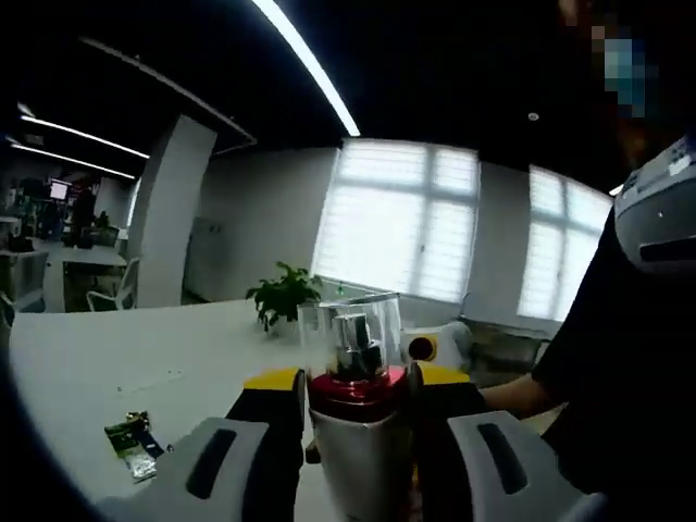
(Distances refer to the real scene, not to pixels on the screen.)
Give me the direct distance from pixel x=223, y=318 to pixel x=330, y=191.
approx. 6.8 feet
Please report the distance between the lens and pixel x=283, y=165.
approx. 9.6 feet
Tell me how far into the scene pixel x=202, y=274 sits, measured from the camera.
approx. 10.2 feet
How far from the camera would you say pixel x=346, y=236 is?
approx. 8.8 feet
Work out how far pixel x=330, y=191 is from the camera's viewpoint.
approx. 9.0 feet
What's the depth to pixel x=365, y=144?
approx. 8.8 feet
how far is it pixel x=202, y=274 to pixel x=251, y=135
approx. 7.5 feet
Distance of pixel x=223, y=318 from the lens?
approx. 3.5 feet
